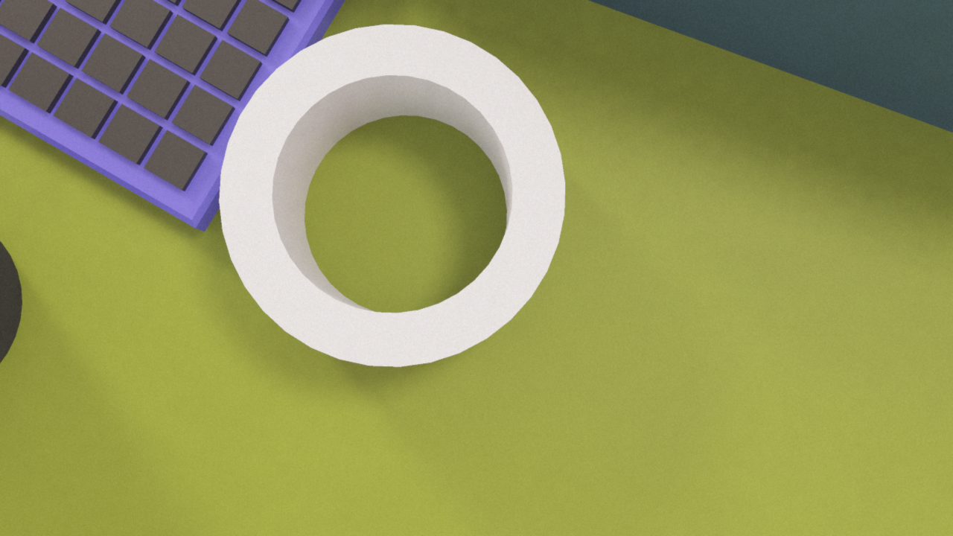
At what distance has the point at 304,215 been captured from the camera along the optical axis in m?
0.302

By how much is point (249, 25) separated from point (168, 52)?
31mm

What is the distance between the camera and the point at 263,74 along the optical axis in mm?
292

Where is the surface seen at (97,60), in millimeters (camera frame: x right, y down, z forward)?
(-136, -74, 290)

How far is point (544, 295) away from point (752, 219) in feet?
0.272

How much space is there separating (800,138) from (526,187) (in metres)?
0.120

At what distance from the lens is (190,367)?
0.978ft

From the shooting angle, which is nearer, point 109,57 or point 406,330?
point 406,330

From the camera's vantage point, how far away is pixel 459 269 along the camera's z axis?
0.301m

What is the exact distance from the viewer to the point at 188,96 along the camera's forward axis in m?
0.289

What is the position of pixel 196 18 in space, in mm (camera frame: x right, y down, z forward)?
(-102, -91, 294)

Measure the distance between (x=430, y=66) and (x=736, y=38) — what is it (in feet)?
0.385

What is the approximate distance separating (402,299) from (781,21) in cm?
16.3

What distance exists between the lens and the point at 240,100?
292 millimetres

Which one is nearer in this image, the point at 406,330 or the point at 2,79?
the point at 406,330

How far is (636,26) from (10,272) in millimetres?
251

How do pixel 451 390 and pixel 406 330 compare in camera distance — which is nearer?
pixel 406 330

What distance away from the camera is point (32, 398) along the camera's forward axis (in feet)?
0.975

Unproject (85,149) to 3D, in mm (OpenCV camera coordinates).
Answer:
(-141, -43, 290)

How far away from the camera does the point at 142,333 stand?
29.9cm

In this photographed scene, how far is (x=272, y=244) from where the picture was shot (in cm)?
25.3
